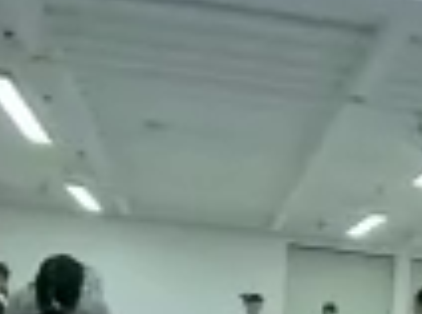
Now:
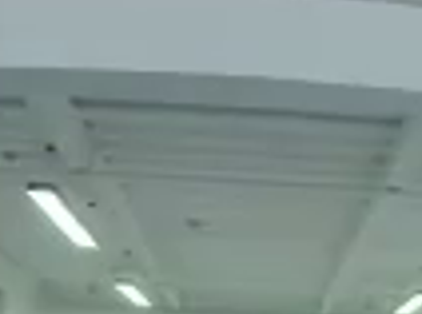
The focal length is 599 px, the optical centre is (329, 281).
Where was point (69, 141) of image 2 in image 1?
[29, 27]
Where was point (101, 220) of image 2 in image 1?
[56, 115]
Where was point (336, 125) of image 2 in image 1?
[307, 28]
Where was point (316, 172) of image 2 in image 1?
[282, 78]
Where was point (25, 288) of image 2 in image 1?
out of view
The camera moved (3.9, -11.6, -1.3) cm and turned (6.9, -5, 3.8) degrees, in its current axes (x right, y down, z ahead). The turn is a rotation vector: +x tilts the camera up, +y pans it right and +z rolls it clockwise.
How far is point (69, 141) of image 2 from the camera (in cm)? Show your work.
Same point in image 1: (29, 27)
Lens distortion: too large to triangulate
Estimated depth ~ 313.5 cm
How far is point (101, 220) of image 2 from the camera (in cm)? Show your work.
Same point in image 1: (56, 115)
Lens distortion: too large to triangulate
Estimated depth ~ 453.2 cm
